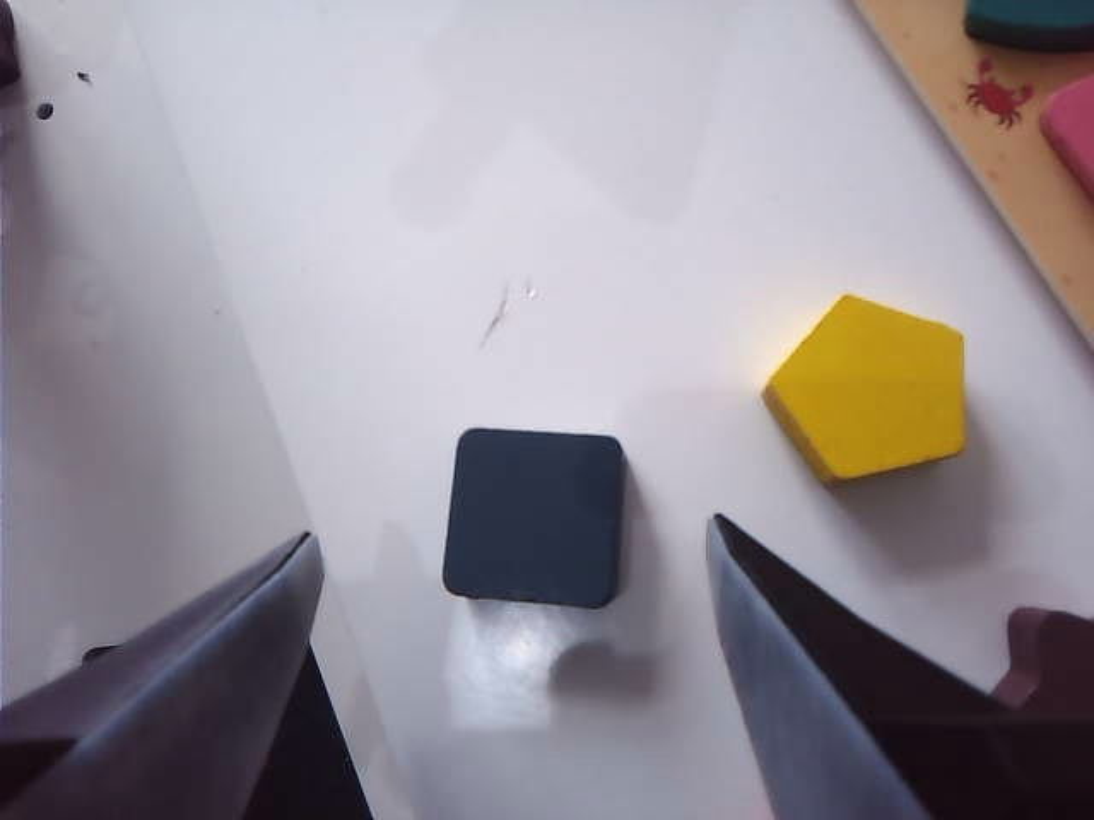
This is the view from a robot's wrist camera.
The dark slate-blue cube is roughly 3.4 centimeters across.
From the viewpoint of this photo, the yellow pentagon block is 14.7 centimeters away.
